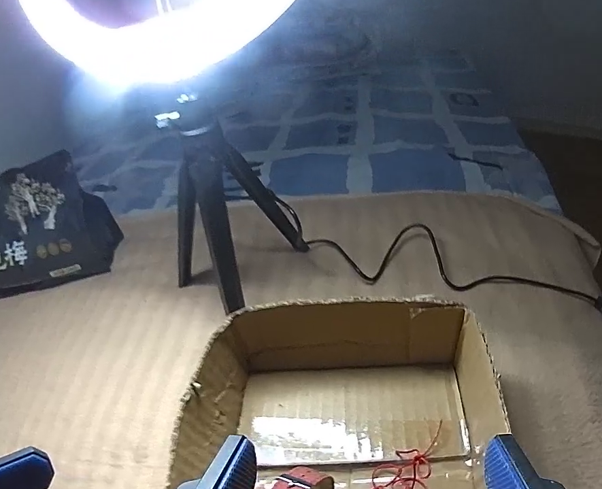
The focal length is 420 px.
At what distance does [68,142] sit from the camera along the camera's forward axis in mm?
946

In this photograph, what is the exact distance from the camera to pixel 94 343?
0.371 m

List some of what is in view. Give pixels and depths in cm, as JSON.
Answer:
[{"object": "lamp tripod", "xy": [205, 213], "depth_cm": 31.3}, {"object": "bed", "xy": [38, 370], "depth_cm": 35.7}, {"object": "cardboard box", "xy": [481, 370], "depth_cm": 21.9}, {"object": "blue checked cover", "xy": [379, 138], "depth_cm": 65.5}]

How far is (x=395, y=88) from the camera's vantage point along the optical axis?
87.7cm

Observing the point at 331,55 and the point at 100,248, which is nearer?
the point at 100,248

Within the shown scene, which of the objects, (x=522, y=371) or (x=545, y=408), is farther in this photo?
(x=522, y=371)

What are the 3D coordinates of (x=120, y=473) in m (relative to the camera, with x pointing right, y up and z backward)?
(-0.143, -0.158, -0.257)

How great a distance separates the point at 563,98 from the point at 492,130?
991mm

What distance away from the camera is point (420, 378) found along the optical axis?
10.80 inches

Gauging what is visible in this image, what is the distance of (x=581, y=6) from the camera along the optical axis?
1.069 meters

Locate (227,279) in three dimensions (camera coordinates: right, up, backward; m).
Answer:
(-0.058, -0.026, -0.325)

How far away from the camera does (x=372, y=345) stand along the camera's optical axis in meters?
0.281

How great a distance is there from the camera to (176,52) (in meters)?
0.249

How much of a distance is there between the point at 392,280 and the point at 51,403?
1.112 ft

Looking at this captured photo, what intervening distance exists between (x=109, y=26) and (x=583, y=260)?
477mm

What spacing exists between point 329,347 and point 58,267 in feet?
1.170

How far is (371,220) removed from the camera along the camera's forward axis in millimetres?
445

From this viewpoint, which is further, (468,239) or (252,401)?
(468,239)
